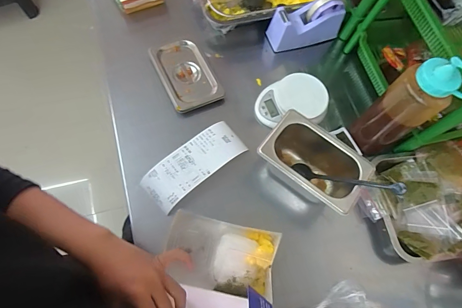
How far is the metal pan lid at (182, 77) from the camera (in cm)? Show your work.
Edges: (170, 43), (202, 107)
True size ≈ 14.8 cm
Size in pixels = √((202 − 170)² + (107 − 43)²) = 72 px
Focal length ≈ 310 px
Depth = focal length × true size / size in pixels = 310 × 14.8 / 72 = 63.7 cm
